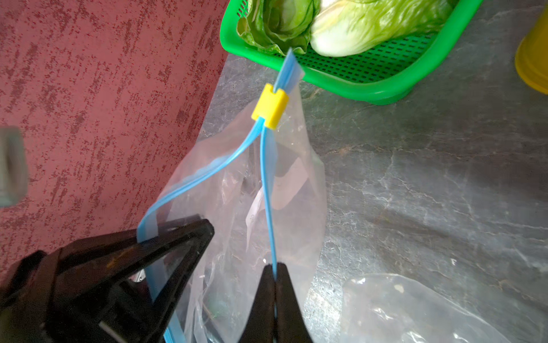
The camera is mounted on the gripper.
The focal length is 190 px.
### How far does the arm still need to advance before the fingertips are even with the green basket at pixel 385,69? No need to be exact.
24 centimeters.

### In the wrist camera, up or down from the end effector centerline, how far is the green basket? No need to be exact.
Up: 8 centimeters.

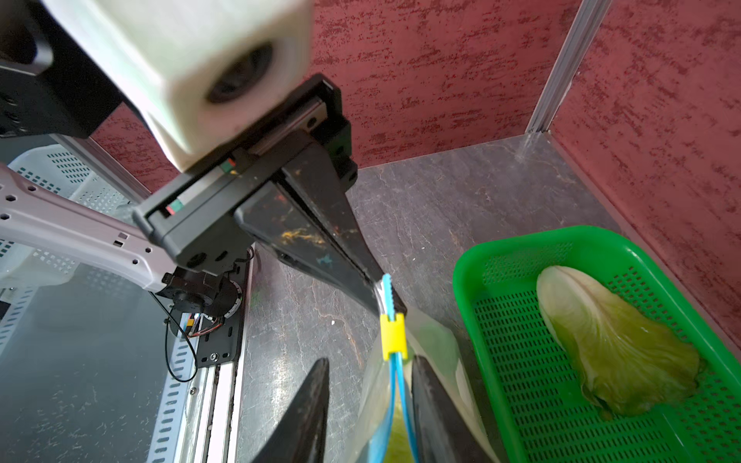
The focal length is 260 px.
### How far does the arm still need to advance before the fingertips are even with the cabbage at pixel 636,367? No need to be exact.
13 centimeters.

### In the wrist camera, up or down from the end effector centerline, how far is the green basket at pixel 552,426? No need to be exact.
Down: 28 centimeters.

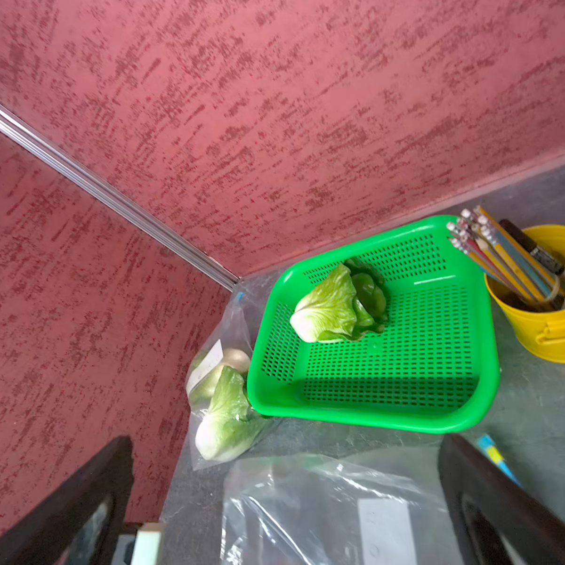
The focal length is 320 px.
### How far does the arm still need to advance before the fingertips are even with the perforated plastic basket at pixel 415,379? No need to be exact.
28 centimeters.

